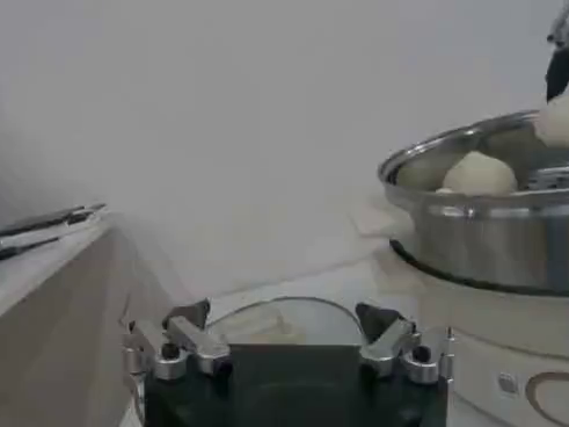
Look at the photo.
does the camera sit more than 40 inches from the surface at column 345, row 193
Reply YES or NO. NO
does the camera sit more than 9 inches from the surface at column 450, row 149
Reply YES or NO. YES
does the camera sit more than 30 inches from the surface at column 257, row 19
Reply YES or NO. NO
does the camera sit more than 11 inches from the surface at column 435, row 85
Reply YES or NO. YES
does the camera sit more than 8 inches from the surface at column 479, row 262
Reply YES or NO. YES
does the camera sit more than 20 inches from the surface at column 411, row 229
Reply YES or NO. NO
